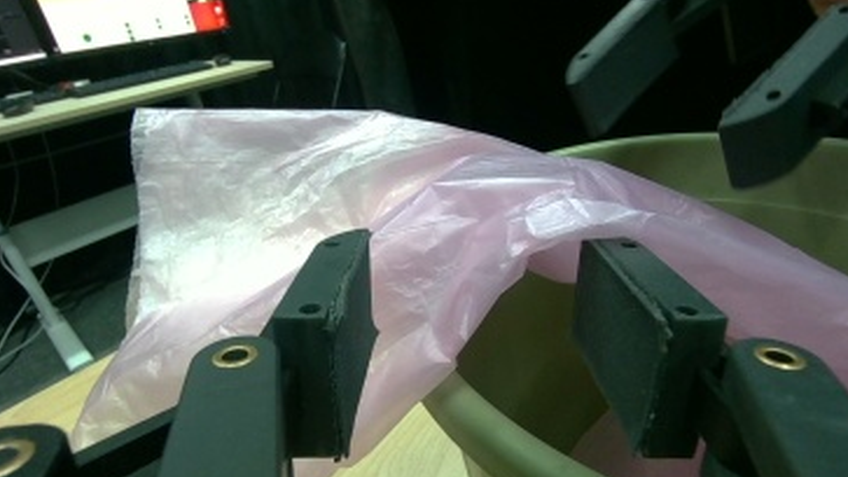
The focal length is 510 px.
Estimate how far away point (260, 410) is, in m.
0.061
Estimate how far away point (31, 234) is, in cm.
164.5
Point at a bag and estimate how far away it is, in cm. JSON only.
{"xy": [290, 183], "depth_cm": 17.9}
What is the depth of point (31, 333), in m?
1.761
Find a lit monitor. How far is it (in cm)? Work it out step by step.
Position in the image: (103, 12)
Edge pixels: (45, 18), (227, 18)
Apparent span = 227 - 45 = 182 px
True span ≈ 59.0 cm
Depth = focal length × true span / apparent span = 510 × 59.0 / 182 = 165.3 cm
